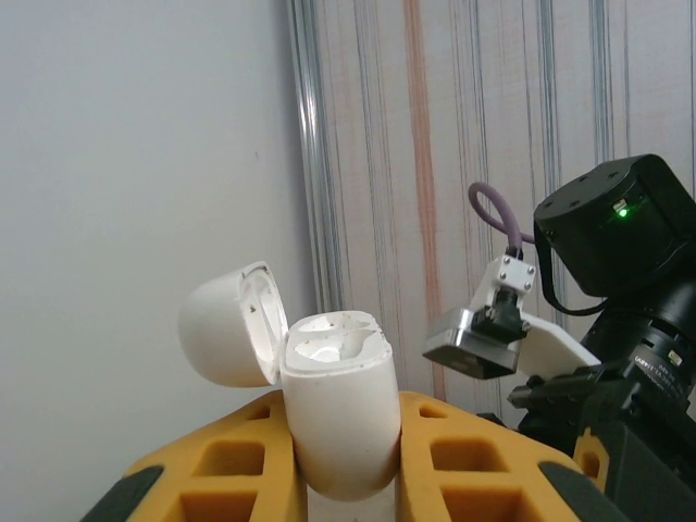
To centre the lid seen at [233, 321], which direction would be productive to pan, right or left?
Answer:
left
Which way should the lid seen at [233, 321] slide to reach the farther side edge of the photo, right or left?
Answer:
right
